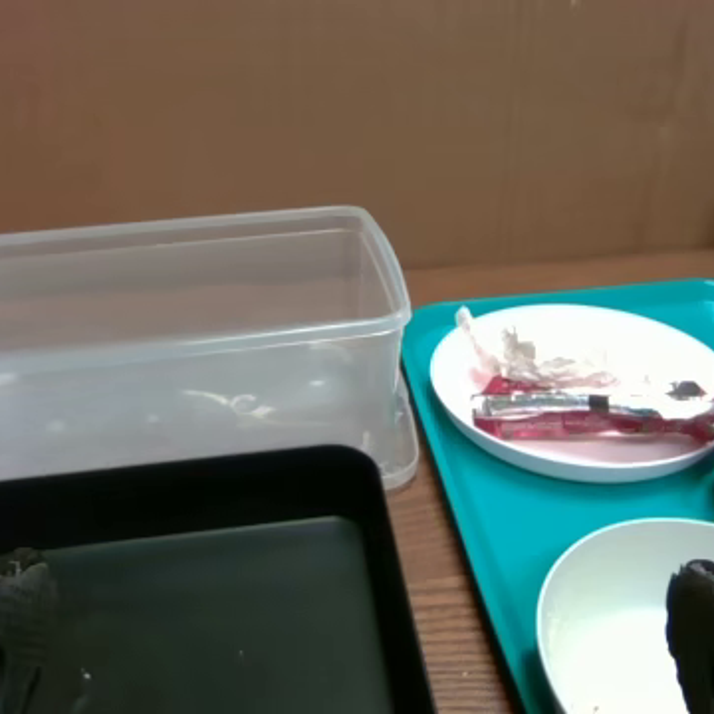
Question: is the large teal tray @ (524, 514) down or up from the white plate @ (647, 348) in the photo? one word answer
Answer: down

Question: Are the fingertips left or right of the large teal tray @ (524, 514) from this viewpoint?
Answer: left

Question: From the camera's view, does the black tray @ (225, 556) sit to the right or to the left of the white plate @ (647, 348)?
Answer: left

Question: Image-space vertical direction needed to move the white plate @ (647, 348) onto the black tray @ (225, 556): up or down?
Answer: down

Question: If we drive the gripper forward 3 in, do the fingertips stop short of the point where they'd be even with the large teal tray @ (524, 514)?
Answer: Yes.

